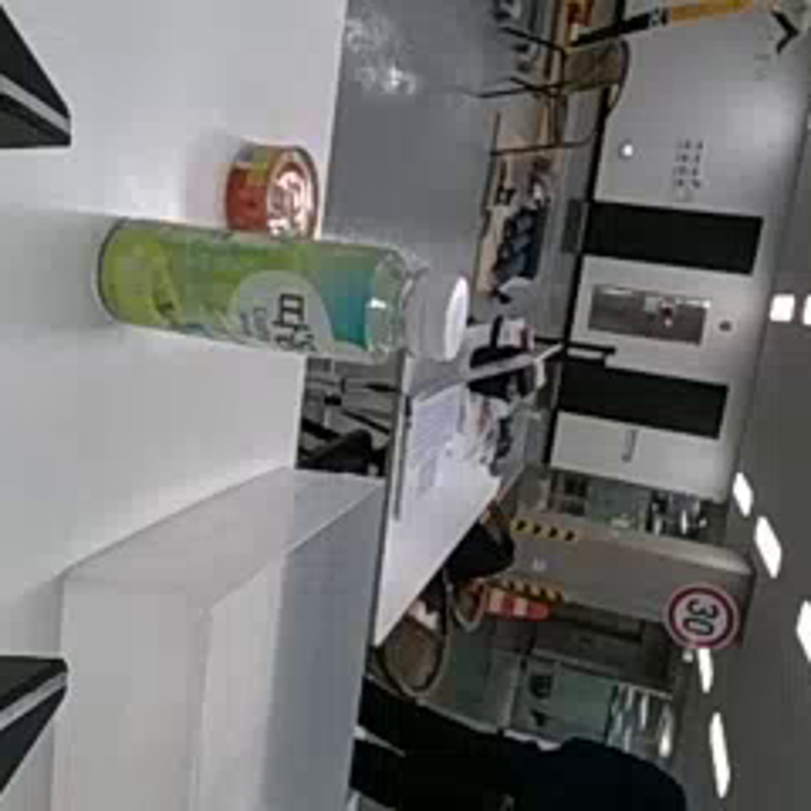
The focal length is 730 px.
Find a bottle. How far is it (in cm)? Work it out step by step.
Pixel: (329, 299)
Edges: (99, 266), (464, 319)
Size in pixels = √((464 − 99)² + (319 − 266)²) = 369 px
Physical size ≈ 18.0 cm
Distance = focal length × physical size ÷ size in pixels = 730 × 18.0 ÷ 369 = 35.6 cm
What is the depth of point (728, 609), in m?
4.756
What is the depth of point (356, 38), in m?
2.692
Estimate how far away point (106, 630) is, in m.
0.374
